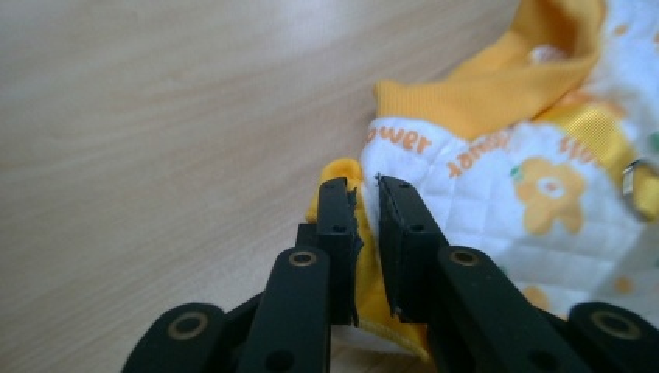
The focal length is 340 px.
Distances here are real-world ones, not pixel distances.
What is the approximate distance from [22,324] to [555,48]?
212 millimetres

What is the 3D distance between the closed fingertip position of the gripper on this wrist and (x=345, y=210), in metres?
0.03

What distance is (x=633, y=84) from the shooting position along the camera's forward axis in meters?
0.13

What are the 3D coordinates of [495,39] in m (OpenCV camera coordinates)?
(0.085, -0.075, 0.170)

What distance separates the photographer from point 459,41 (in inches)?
6.63

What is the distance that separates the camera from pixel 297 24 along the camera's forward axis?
168 millimetres

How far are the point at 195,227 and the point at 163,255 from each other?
13 millimetres

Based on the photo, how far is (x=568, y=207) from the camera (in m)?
0.11

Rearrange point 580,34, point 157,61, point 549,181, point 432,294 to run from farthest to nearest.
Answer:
point 157,61 > point 580,34 > point 549,181 > point 432,294

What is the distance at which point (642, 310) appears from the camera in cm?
8.8

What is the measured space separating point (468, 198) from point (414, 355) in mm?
44

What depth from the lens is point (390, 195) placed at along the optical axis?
8.7cm

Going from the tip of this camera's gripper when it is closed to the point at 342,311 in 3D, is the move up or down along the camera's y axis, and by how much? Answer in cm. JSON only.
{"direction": "down", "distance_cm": 2.3}

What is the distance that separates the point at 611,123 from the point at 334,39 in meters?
0.12

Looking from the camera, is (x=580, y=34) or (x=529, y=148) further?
(x=580, y=34)

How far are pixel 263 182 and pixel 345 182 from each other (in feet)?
0.15

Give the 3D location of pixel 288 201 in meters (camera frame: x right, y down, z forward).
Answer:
(-0.015, 0.006, 0.125)

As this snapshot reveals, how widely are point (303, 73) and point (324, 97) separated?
0.64 inches

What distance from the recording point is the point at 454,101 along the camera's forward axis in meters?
0.12

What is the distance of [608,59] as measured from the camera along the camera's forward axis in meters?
0.13

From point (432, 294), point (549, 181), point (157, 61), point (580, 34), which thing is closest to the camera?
point (432, 294)

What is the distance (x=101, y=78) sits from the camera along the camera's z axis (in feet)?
0.48

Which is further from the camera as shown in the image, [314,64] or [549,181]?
[314,64]

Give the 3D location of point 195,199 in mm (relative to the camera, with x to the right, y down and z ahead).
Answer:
(-49, 5, 124)

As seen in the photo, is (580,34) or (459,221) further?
(580,34)

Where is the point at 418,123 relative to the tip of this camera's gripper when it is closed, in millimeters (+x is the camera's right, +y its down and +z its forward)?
(17, -26, -11)

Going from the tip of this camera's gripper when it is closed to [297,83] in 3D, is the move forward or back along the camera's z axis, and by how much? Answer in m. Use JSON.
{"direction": "forward", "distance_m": 0.038}
